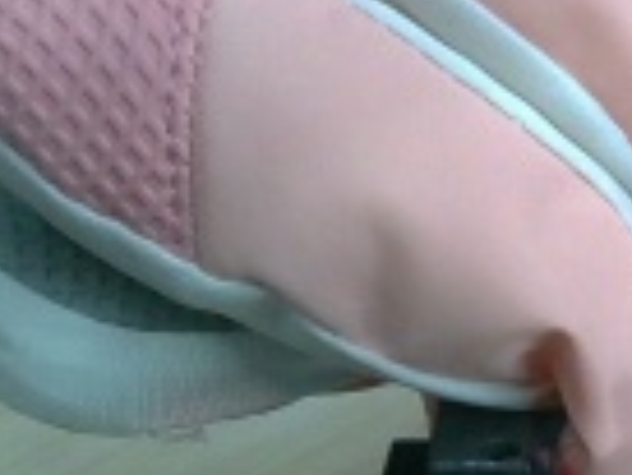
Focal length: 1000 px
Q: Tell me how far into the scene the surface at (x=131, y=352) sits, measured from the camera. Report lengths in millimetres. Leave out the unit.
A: 89
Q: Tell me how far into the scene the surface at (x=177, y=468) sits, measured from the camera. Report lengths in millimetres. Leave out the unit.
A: 263
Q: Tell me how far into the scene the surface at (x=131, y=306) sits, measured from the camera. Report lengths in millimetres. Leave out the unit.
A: 89
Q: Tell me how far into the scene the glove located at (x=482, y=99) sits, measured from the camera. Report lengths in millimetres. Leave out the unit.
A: 78
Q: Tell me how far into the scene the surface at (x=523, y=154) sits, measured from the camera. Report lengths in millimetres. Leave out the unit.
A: 77
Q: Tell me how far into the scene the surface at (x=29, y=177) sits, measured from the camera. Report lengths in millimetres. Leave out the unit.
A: 80
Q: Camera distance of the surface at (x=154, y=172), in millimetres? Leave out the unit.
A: 79
